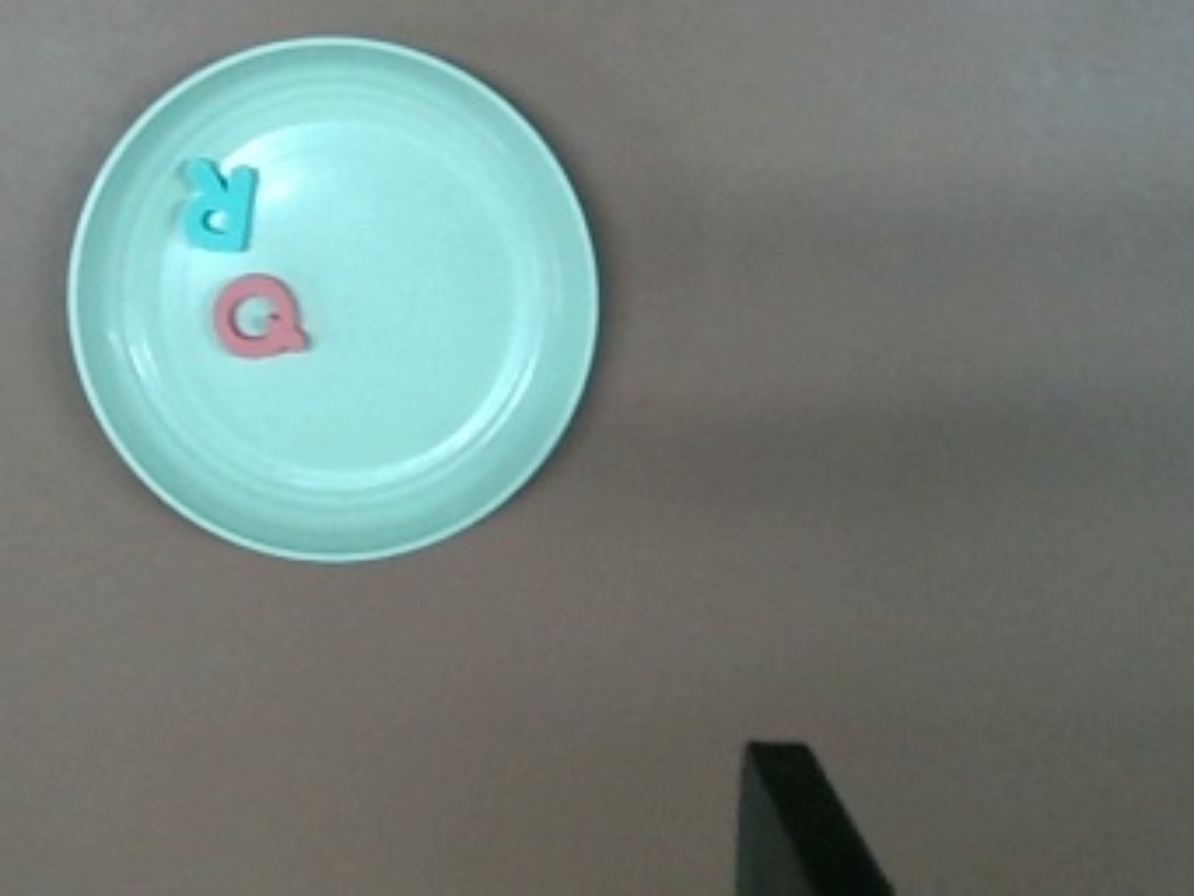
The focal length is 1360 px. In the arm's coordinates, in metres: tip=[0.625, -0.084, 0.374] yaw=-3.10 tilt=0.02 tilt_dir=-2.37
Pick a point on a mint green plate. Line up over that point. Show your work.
Mint green plate: at (365, 428)
Where the gripper would land: (387, 384)
Gap right in the image: about -0.010 m
Gap up in the image: about -0.018 m
Image right, in the arm's axes = (cos(yaw), sin(yaw)) = (cos(-3.10), sin(-3.10)) = (-0.999, -0.042)
Image up, in the arm's axes = (-sin(yaw), cos(yaw)) = (0.042, -0.999)
Move = gap right * image right + gap up * image up = -0.010 * (-0.999, -0.042) + (-0.018) * (0.042, -0.999) = (0.009, 0.018) m
Target = tip + move = (0.625, -0.084) + (0.009, 0.018) = (0.634, -0.066) m
Distance to move = sqrt(0.009^2 + 0.018^2) = 0.02012 m
Lined up already (within 0.02 m)? 0.02012 >= 0.02, so no
